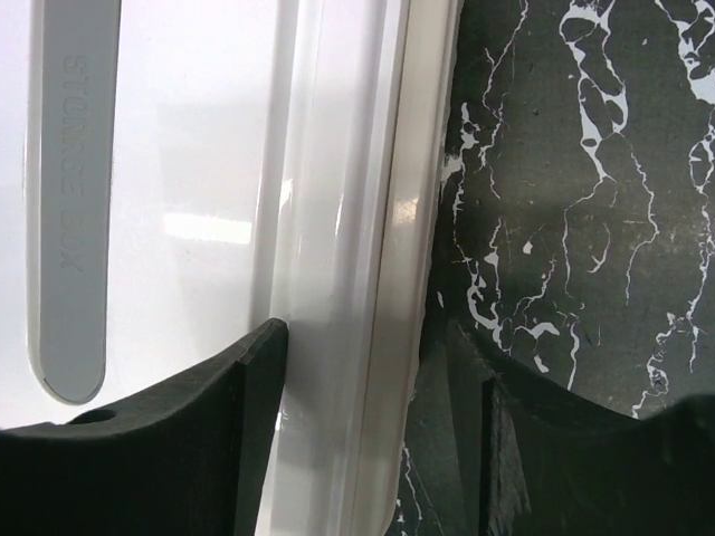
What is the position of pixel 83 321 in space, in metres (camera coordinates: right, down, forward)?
(-0.108, 0.021, 0.197)

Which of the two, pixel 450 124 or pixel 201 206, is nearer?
pixel 201 206

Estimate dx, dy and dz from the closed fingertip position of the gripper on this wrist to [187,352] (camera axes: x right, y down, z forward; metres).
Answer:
(-0.061, 0.010, 0.022)

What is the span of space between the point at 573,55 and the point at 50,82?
0.245 meters

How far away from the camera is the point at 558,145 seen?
262 millimetres

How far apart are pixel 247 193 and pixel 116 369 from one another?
0.309 ft

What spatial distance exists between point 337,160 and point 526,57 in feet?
0.599

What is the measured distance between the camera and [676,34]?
0.238 m

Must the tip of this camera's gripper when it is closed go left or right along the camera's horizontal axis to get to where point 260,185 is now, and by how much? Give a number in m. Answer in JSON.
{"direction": "left", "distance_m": 0.031}

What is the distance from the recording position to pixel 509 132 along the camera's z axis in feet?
0.886

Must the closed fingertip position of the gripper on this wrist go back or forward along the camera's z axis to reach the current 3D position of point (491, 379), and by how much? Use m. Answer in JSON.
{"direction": "back", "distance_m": 0.059}

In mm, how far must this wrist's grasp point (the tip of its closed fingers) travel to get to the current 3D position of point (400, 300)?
15

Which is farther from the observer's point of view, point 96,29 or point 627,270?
point 627,270

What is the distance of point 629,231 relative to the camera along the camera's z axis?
0.252m

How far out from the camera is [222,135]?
153mm

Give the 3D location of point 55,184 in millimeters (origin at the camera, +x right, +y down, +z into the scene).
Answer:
(-115, -32, 192)

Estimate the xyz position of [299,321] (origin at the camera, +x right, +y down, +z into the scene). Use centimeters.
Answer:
(-1.7, 1.6, 14.7)

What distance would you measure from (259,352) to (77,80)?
13.0 centimetres

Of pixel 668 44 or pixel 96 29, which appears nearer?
pixel 96 29

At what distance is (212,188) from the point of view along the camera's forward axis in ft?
0.517

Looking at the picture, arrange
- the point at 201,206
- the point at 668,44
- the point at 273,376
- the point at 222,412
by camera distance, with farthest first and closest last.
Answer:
the point at 668,44 → the point at 201,206 → the point at 273,376 → the point at 222,412

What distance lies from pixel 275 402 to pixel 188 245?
0.063 metres

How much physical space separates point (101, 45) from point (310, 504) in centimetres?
16.9

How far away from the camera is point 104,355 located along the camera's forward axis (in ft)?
0.638

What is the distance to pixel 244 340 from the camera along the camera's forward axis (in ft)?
0.408

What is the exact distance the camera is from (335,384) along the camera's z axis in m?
0.146

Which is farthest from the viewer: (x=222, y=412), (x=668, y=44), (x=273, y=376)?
(x=668, y=44)
